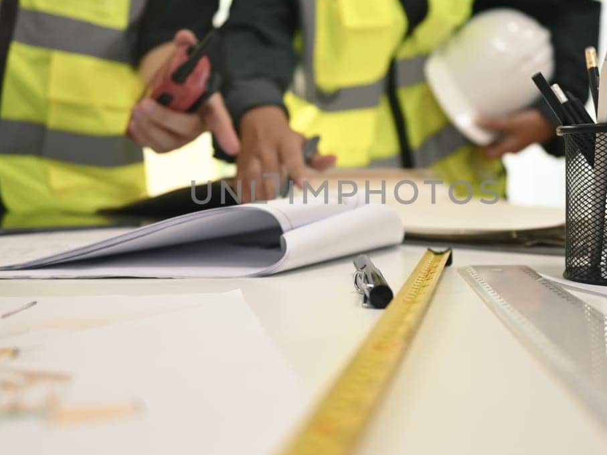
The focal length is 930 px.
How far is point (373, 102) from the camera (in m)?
1.492
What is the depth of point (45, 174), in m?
1.295
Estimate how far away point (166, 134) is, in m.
1.138
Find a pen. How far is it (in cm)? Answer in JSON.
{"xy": [576, 119], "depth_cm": 64.7}
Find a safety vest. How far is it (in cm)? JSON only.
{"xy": [379, 24], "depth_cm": 144.8}
